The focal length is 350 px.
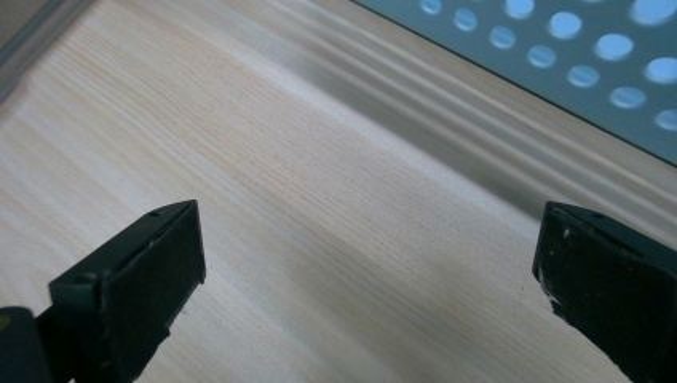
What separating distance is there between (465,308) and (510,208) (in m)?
0.041

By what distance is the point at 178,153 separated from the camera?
151mm

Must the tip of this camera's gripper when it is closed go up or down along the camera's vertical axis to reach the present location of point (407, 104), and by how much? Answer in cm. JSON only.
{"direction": "up", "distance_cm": 4.3}

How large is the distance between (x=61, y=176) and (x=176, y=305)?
0.125 m

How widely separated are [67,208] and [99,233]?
21mm

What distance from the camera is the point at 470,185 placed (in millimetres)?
134

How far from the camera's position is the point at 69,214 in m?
0.149

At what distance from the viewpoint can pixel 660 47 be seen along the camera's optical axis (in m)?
0.094

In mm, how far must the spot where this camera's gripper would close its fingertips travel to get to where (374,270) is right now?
29

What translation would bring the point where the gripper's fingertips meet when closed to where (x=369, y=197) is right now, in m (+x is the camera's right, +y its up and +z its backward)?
(0.004, 0.004, -0.025)

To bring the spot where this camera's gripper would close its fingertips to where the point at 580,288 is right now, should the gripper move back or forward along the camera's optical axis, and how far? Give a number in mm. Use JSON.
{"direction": "back", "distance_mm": 41}

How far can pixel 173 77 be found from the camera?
0.162 meters

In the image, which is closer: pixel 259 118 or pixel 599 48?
pixel 599 48

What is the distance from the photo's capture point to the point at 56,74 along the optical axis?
0.558 ft

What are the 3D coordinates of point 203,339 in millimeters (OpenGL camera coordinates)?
(-50, -56, -130)

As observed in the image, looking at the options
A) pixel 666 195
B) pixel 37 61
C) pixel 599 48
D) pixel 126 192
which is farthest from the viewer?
pixel 37 61

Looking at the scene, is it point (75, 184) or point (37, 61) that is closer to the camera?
point (75, 184)

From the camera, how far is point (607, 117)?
0.411 ft

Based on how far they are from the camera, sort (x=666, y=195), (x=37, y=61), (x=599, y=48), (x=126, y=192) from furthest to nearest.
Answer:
(x=37, y=61) > (x=126, y=192) > (x=666, y=195) > (x=599, y=48)

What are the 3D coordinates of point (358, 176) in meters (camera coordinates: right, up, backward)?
(0.008, 0.006, -0.140)

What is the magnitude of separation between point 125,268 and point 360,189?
3.65 inches

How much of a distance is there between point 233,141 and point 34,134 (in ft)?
0.323

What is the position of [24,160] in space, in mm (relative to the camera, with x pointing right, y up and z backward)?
(-144, 14, -159)

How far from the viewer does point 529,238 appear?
0.416ft

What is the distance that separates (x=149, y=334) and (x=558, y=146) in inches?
5.78

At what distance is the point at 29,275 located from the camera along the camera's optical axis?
0.471 feet

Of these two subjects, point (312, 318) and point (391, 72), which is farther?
point (391, 72)
